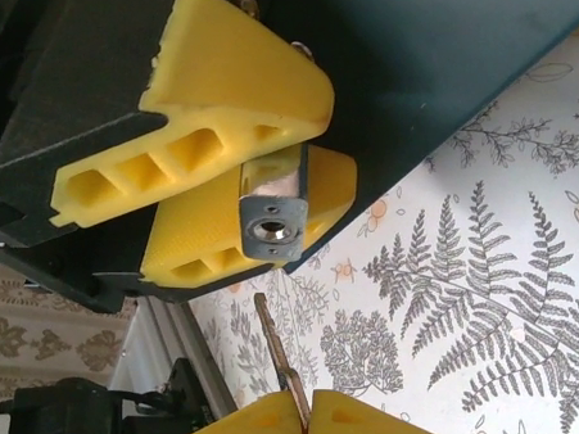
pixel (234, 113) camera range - 9.9 centimetres
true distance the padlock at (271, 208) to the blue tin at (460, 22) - 5.5 centimetres
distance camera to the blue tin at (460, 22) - 10.1 centimetres
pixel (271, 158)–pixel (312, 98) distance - 1.6 centimetres
